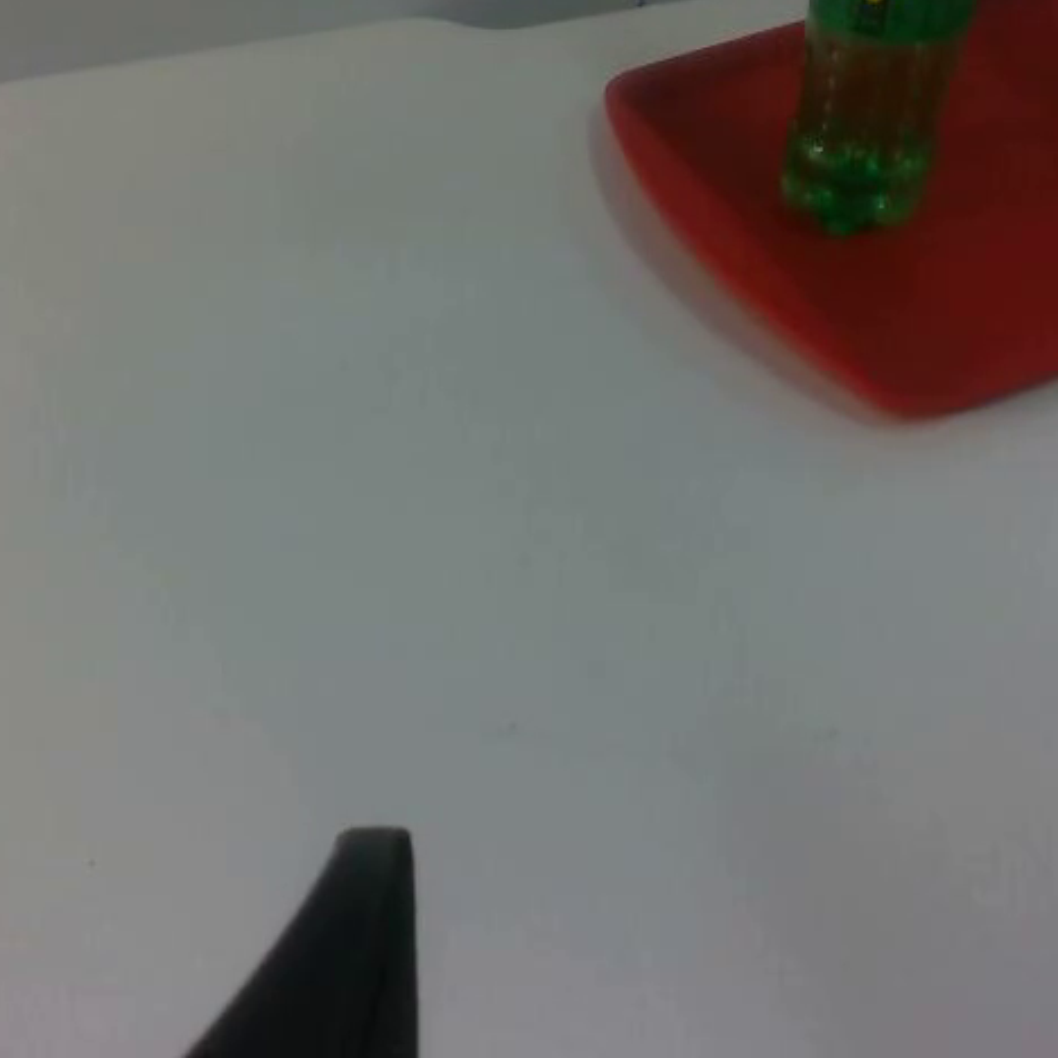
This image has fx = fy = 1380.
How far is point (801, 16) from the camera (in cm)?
74.3
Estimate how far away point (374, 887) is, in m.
0.102
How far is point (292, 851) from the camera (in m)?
0.429
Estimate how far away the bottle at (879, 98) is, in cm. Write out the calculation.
Physical size ≈ 5.5 cm
Edge pixels: (804, 86), (940, 108)
Size in the image = √((940 - 804)² + (108 - 86)²) = 138 px
Depth = focal length × physical size / size in the image = 1380 × 5.5 / 138 = 55.0 cm
